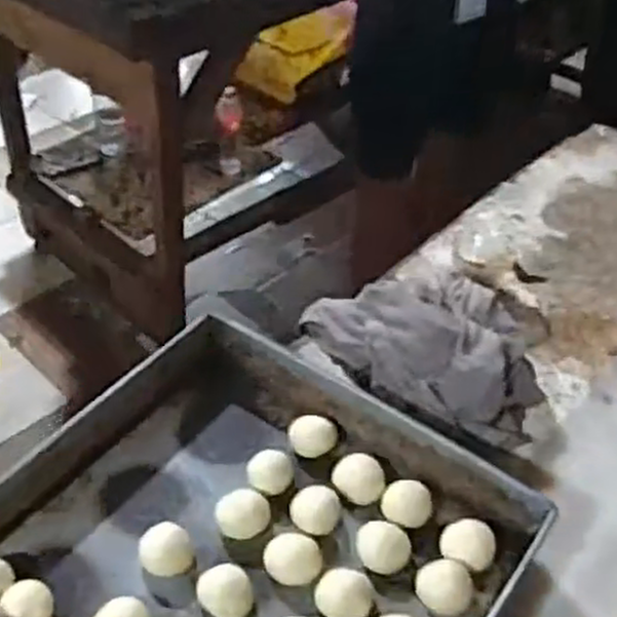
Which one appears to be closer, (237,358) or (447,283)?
(237,358)

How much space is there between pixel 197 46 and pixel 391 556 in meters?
1.322

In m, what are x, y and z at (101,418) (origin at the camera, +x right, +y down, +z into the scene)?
(-0.207, 0.109, 0.770)

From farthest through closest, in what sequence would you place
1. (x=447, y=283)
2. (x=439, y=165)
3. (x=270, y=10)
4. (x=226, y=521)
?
(x=439, y=165) > (x=270, y=10) > (x=447, y=283) > (x=226, y=521)

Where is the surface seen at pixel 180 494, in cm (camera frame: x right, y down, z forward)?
(-12.4, 18.0, 74.7)

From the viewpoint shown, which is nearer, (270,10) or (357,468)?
(357,468)

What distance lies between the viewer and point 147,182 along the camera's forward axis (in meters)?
2.133

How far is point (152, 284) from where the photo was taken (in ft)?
6.739

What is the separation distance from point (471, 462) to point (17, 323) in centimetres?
186.3

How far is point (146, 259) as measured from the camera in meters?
2.070

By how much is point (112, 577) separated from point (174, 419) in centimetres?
19.1

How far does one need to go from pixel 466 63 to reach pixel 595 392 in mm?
1079

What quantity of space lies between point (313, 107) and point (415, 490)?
2.089 meters

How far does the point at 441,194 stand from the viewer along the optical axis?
6.852 feet

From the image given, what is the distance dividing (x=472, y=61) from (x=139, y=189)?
905mm

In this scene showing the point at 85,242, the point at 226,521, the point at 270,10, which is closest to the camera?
the point at 226,521

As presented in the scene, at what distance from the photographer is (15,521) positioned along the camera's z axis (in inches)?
27.68

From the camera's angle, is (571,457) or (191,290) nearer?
(571,457)

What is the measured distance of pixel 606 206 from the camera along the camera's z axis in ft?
3.924

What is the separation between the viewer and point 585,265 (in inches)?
43.85

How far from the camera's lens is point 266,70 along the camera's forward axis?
2379 mm

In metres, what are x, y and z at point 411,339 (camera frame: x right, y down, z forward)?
(0.107, 0.034, 0.841)

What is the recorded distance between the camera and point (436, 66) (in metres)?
1.798
